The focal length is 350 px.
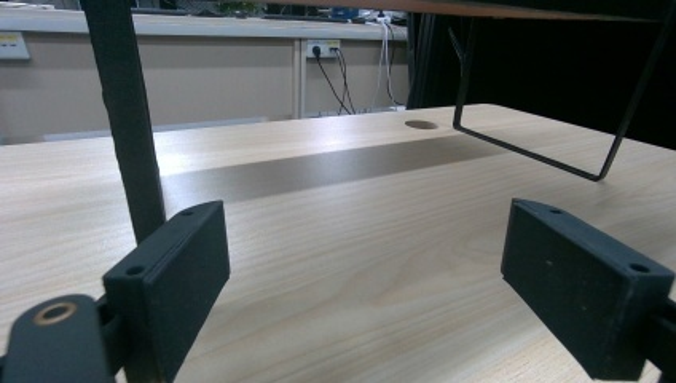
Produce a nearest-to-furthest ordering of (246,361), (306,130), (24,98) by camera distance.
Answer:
(246,361) → (306,130) → (24,98)

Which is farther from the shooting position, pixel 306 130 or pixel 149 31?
pixel 149 31

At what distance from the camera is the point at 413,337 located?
0.130 meters

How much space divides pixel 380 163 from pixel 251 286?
172 millimetres

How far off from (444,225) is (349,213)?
57mm

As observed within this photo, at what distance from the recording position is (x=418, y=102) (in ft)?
4.620

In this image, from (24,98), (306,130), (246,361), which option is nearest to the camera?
(246,361)

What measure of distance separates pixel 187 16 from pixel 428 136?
49.69 inches

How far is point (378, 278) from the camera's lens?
159mm

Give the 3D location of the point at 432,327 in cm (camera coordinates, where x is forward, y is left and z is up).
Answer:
(13.5, -3.7, -5.3)

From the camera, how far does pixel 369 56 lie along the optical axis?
58.73 inches

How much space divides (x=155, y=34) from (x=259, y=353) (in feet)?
4.132

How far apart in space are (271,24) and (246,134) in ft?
3.660

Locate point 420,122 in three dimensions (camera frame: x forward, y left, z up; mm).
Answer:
(432, -102, 87)

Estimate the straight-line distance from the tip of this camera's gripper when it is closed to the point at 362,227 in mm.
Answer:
87

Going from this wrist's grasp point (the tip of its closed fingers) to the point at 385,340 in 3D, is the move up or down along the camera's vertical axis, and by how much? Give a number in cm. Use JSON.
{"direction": "down", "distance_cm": 4.8}

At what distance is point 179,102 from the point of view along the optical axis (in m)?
1.221

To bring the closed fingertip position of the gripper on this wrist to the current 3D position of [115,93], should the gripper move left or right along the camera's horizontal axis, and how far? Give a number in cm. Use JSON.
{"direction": "left", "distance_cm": 7.3}

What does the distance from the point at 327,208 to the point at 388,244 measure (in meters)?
0.049

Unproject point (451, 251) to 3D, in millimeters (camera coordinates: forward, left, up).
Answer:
(183, -60, -31)

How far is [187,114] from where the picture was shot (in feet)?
4.094

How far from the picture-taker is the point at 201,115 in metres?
1.272

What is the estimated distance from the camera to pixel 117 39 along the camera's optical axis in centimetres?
9.3

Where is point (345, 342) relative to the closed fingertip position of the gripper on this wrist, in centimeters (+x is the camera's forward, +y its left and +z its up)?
(1.3, 0.7, -4.8)

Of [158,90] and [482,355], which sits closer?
[482,355]

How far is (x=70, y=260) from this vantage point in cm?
16.5

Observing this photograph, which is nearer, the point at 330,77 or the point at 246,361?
the point at 246,361
